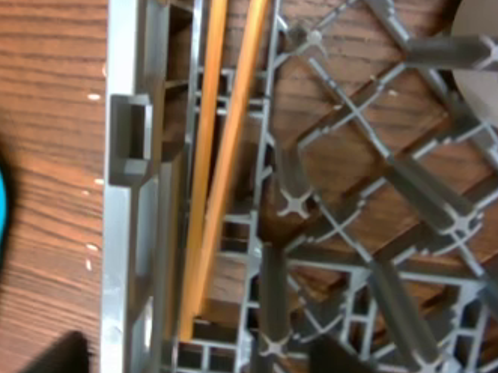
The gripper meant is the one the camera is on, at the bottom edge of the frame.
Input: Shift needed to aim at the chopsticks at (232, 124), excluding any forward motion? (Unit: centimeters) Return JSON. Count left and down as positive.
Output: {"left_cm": -1.5, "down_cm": -0.1}
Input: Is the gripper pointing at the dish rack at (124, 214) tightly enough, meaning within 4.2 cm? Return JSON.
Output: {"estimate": true}
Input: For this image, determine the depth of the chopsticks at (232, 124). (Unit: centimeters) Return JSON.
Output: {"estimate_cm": 22.6}
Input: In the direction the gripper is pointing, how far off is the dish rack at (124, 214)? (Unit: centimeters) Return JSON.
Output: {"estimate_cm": 7.0}
